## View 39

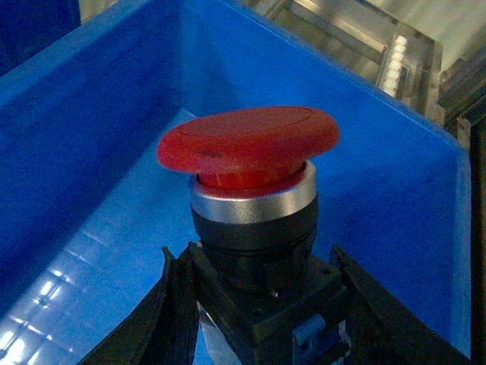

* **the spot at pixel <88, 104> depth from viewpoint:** 23.7 cm.
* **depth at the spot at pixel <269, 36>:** 29.0 cm.
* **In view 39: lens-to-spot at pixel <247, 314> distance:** 7.1 cm.
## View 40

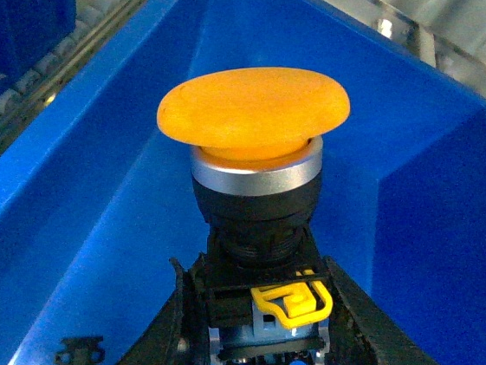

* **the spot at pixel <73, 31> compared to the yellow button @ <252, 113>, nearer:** The yellow button @ <252, 113>.
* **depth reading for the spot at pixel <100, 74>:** 20.7 cm.
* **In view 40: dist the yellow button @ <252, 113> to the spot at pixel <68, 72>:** 47.5 cm.
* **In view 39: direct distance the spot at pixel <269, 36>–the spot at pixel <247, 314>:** 28.1 cm.
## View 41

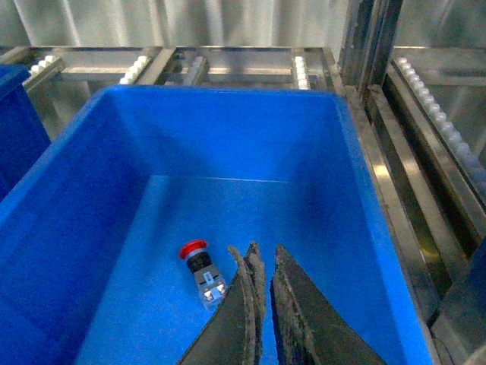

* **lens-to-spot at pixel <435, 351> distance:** 32.5 cm.
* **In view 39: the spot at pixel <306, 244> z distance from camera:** 8.0 cm.
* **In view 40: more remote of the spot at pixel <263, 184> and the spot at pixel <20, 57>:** The spot at pixel <20, 57>.
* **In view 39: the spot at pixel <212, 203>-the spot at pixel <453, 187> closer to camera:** The spot at pixel <212, 203>.
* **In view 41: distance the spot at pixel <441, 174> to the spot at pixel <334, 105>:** 30.4 cm.
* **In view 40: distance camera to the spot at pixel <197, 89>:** 8.4 cm.
